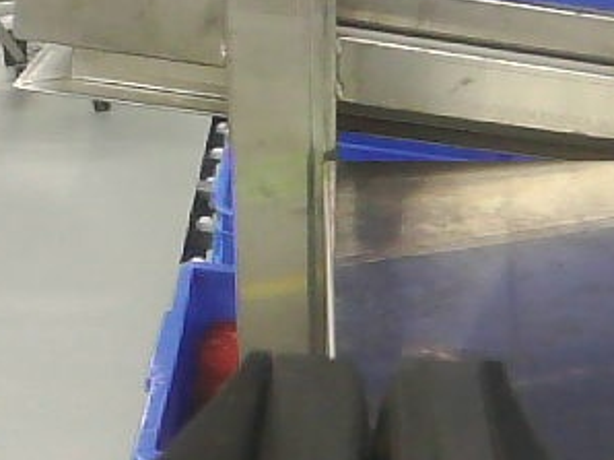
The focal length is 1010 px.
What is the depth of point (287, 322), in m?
0.58
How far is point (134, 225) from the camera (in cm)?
234.3
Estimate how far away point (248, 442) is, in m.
0.10
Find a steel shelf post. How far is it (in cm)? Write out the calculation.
Pixel: (279, 48)
Edges: (227, 45), (336, 45)
Apparent size = 336 - 227 = 109 px
True size ~ 6.4 cm
Depth = focal length * true size / apparent size = 1010 * 6.4 / 109 = 59.3 cm
